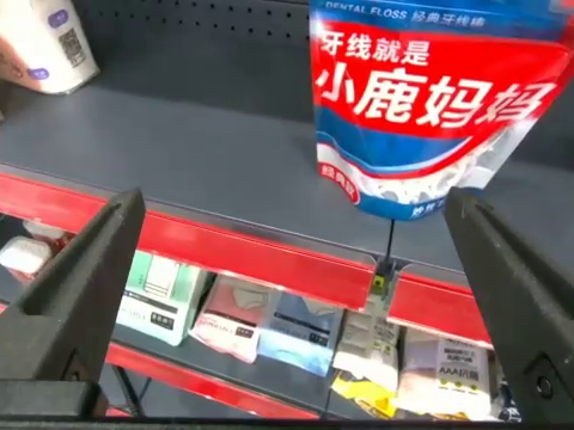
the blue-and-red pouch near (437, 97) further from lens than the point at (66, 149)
no
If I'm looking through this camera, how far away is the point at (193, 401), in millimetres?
916 millimetres
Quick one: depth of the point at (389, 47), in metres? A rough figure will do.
0.22 metres
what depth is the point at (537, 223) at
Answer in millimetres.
301 millimetres
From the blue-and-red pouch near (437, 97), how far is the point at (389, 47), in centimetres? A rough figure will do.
4 centimetres
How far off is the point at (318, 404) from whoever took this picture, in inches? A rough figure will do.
23 inches
